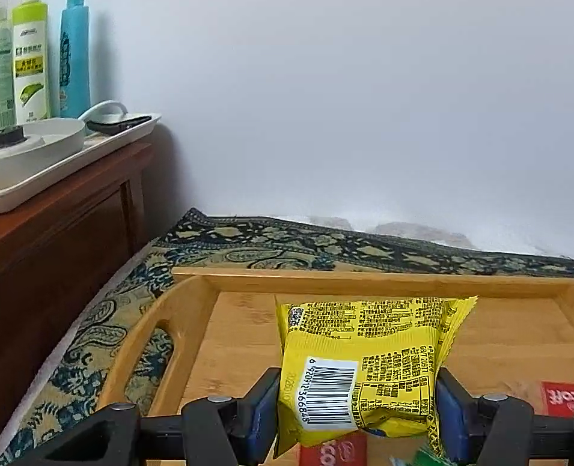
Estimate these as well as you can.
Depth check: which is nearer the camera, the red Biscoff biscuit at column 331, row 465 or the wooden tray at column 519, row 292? The red Biscoff biscuit.
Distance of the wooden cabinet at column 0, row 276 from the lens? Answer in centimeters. 29.1 centimetres.
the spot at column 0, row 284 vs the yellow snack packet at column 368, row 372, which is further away The spot at column 0, row 284.
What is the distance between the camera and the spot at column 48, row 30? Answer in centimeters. 48.8 centimetres.
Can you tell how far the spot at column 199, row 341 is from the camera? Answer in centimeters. 30.9 centimetres.
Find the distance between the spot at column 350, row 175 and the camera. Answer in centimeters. 54.9 centimetres.
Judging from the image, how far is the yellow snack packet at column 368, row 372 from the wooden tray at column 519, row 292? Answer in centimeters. 27.6 centimetres.
